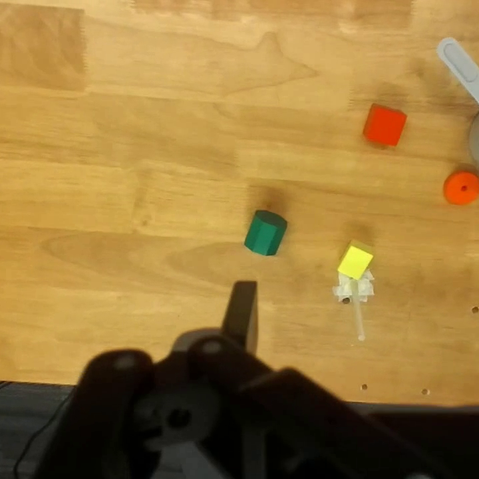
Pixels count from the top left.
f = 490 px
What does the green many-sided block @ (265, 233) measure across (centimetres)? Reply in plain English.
The physical width of the green many-sided block @ (265, 233) comes out to 3.7 centimetres.
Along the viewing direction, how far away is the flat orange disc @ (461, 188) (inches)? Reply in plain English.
The range from the camera to the flat orange disc @ (461, 188) is 20.9 inches.
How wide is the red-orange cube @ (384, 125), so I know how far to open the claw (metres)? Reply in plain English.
The physical width of the red-orange cube @ (384, 125) comes out to 0.038 metres.
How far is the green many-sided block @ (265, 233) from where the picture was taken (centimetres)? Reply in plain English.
From where the picture was taken, the green many-sided block @ (265, 233) is about 51.8 centimetres away.
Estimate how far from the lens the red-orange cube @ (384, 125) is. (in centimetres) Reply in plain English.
The estimated depth of the red-orange cube @ (384, 125) from the camera is 48.4 centimetres.
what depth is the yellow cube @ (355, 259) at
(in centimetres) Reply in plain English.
The depth of the yellow cube @ (355, 259) is 53.8 centimetres.
